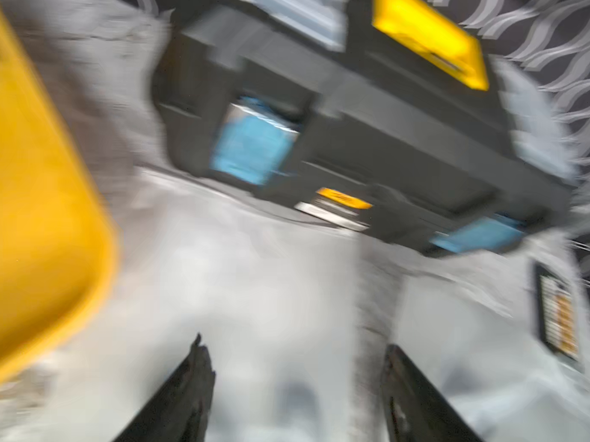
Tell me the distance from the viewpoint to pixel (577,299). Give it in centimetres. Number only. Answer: 55.4
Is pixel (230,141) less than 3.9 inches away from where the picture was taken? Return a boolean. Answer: False
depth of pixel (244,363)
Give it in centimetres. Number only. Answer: 27.3
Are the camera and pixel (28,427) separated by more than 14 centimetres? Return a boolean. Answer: True
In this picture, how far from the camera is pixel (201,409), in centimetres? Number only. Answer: 9.0
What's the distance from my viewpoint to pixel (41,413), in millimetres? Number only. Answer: 210
